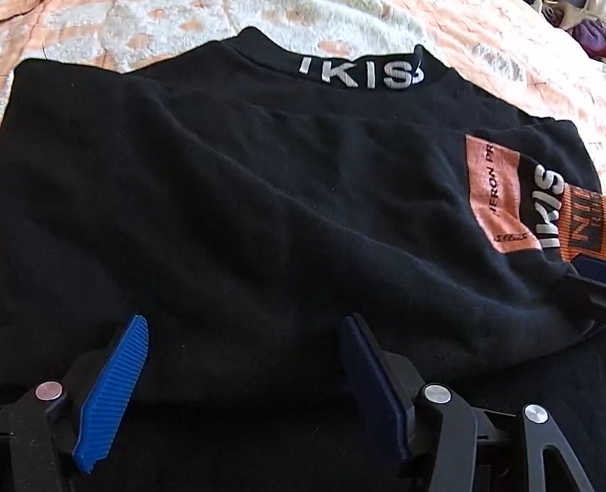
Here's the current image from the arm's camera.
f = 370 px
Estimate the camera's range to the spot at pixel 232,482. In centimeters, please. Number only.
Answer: 9.8
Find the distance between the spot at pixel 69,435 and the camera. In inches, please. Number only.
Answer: 2.2
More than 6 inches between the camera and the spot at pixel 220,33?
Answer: yes
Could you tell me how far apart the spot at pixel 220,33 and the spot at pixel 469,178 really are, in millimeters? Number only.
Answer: 200
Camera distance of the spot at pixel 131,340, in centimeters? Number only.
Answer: 9.2
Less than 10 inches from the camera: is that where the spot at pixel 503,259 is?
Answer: yes
